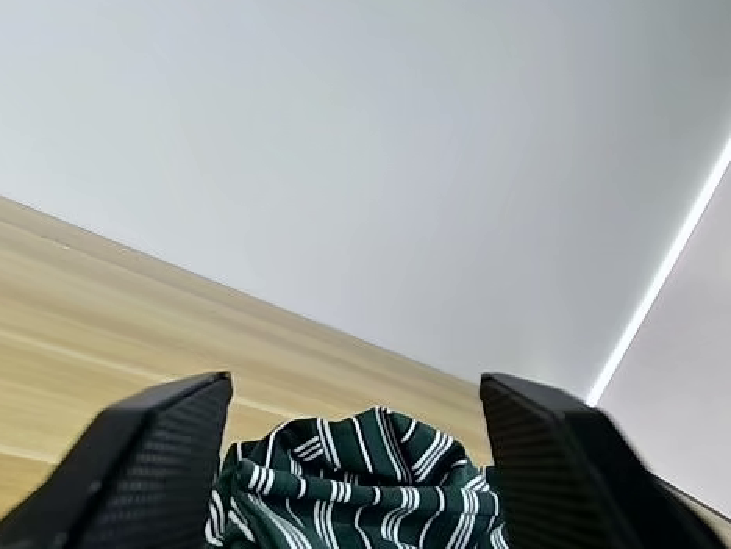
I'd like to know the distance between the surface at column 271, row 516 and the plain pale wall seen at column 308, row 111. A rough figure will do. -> 48 centimetres
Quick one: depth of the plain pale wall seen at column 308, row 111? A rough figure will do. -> 58 centimetres
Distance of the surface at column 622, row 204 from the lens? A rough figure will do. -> 80 centimetres
